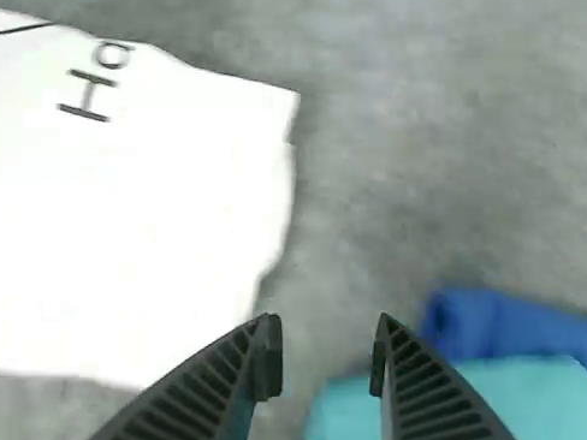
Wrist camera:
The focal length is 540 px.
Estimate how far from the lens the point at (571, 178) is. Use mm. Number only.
292
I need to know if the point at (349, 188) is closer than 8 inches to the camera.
No.
